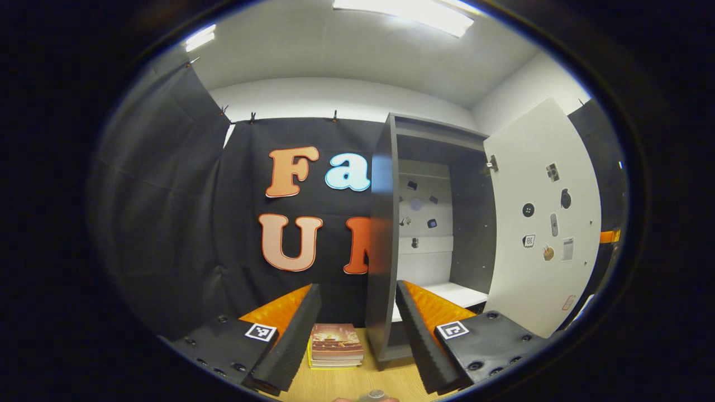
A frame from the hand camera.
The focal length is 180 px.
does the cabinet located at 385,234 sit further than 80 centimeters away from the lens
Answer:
no
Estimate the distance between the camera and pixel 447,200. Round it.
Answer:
In camera coordinates, pixel 447,200 has a depth of 69 centimeters.
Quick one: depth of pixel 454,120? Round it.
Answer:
The picture puts pixel 454,120 at a depth of 165 centimeters.
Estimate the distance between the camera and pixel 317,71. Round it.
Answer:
From the lens, pixel 317,71 is about 150 centimeters away.
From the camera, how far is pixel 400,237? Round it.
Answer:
The distance from the camera to pixel 400,237 is 64 centimeters.
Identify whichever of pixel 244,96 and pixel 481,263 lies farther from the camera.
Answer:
Between pixel 481,263 and pixel 244,96, the one that lies farther from the camera is pixel 244,96.
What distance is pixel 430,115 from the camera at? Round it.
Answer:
Relative to the camera, pixel 430,115 sits at a depth of 161 centimeters.
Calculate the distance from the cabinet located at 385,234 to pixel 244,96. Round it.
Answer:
The actual distance between the cabinet located at 385,234 and pixel 244,96 is close to 225 centimeters.
